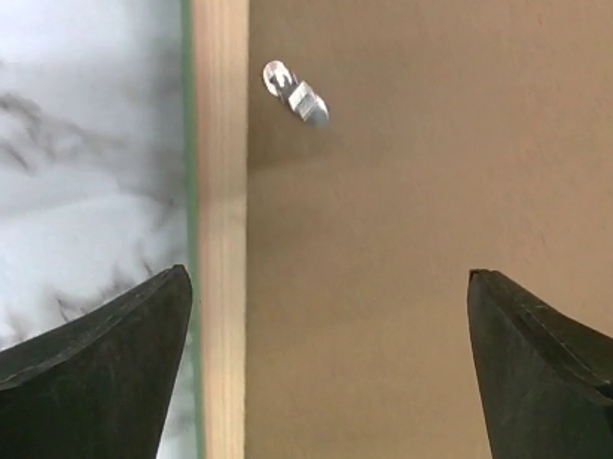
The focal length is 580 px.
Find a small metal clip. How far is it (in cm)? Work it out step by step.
Location: (283, 82)
Edge pixels: (265, 68), (327, 121)
Size in the image = √((327 - 265)² + (121 - 68)²) = 82 px
Real size ≈ 2.6 cm
Distance from the camera = focal length · real size / size in the image = 580 · 2.6 / 82 = 18.4 cm
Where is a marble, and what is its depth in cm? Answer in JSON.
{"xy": [31, 129], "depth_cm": 16.2}
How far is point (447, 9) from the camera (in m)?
0.187
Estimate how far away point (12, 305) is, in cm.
17.9
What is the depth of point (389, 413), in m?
0.255
